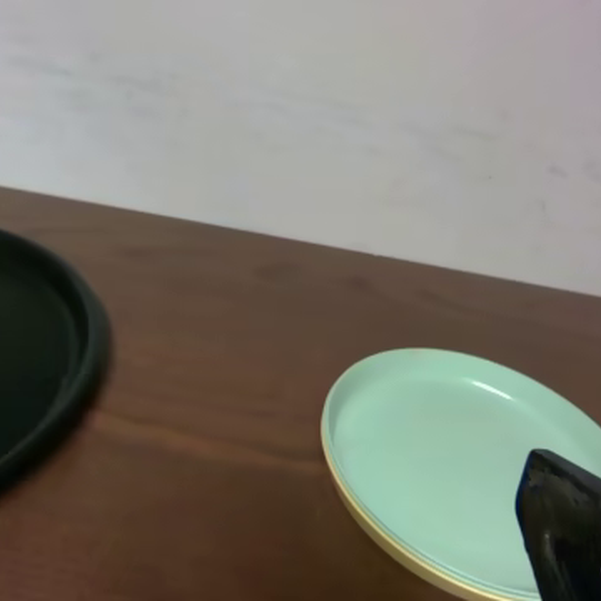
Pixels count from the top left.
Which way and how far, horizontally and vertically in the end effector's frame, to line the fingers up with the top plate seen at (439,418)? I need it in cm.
13 centimetres to the right, 16 centimetres down

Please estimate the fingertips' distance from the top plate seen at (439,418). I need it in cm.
31 centimetres

